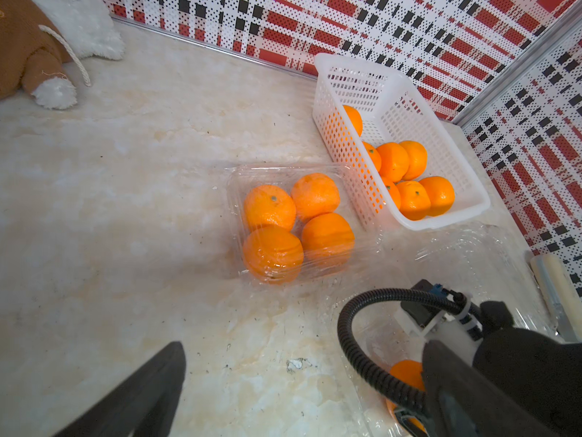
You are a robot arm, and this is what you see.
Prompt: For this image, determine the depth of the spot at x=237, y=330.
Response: about 29.0cm

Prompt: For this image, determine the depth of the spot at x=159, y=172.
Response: about 34.5cm

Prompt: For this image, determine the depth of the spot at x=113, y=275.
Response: about 27.3cm

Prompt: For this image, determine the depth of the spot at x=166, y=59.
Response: about 44.5cm

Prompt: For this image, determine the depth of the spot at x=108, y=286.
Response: about 26.8cm

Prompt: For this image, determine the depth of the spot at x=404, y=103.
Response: about 55.1cm

